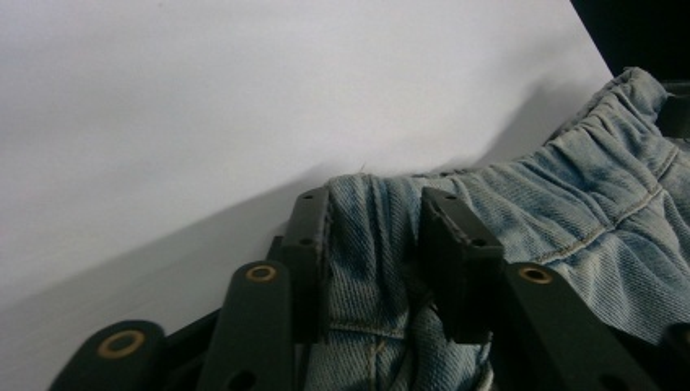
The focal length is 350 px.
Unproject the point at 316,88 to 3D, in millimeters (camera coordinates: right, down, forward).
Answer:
(-10, -39, 130)

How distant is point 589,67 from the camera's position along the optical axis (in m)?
0.317

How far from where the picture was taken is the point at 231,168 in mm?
103

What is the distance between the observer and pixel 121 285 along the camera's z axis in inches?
3.15

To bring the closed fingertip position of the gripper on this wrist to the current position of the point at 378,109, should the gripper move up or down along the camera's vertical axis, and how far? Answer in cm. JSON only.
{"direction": "up", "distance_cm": 4.2}

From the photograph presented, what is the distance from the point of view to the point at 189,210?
0.093 meters

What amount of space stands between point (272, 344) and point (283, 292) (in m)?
0.012

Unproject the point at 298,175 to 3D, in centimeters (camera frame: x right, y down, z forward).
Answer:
(-1.5, -0.6, 11.5)

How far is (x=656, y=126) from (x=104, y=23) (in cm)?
27.0

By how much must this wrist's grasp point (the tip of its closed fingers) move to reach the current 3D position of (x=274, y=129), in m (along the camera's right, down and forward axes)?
(-0.033, -0.028, 0.003)

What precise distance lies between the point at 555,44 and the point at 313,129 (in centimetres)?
26.5

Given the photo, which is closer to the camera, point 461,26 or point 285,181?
point 285,181

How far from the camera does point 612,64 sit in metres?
0.381

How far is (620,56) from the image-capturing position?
15.03 inches

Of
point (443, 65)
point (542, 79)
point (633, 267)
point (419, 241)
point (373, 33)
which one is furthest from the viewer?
point (542, 79)

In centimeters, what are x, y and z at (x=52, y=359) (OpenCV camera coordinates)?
(-5.8, 3.3, 7.0)

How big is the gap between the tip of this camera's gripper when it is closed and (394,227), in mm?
12

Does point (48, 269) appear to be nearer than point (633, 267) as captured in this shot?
Yes

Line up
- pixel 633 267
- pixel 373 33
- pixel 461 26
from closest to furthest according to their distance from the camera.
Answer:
pixel 633 267 → pixel 373 33 → pixel 461 26

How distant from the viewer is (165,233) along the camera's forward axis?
0.290ft

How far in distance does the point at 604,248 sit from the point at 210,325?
142mm

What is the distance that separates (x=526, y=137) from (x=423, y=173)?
0.100 meters

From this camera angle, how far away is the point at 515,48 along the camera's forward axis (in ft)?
0.787

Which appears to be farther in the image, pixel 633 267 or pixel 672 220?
pixel 672 220

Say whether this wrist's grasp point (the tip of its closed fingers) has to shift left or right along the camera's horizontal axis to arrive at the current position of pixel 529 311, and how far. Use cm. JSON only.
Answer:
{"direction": "right", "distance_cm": 2.0}

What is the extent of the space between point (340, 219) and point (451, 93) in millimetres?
115

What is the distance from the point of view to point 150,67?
0.323 feet
